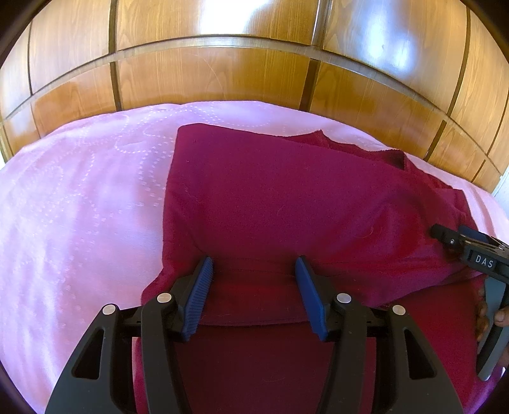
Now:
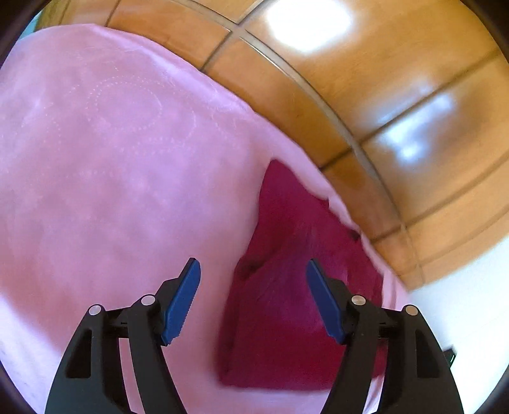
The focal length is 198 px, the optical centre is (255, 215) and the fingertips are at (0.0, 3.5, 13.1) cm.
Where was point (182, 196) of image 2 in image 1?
[70, 250]
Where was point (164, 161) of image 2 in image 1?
[58, 223]
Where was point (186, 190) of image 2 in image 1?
[74, 241]
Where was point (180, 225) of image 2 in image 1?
[68, 285]
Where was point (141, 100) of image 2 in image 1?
[48, 181]
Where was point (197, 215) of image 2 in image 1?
[86, 264]
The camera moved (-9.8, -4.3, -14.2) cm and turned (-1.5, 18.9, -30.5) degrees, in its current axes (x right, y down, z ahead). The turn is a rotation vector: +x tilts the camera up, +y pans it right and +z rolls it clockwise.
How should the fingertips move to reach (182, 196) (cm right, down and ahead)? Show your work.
Match in image 1: (70, 250)
Lens distortion: too large to triangulate
Depth ≈ 19.4 cm
Right of the camera ≈ -7.5 cm
Down from the camera ≈ -2.0 cm
Offset = (right, down, depth) − fingertips = (-7.5, -2.0, 19.4) − (0.0, 3.5, 13.1) = (-7.5, -5.5, 6.3) cm
If I closed now, would that point be between the fingertips? no
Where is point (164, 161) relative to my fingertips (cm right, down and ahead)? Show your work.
Match in image 1: (58, 223)
Lens distortion: too large to triangulate
Depth ≈ 19.4 cm
Right of the camera ≈ -9.9 cm
Down from the camera ≈ -5.8 cm
Offset = (right, down, depth) − fingertips = (-9.9, -5.8, 19.4) − (0.0, 3.5, 13.1) = (-9.9, -9.3, 6.3) cm
If I closed now, would that point be between the fingertips? no
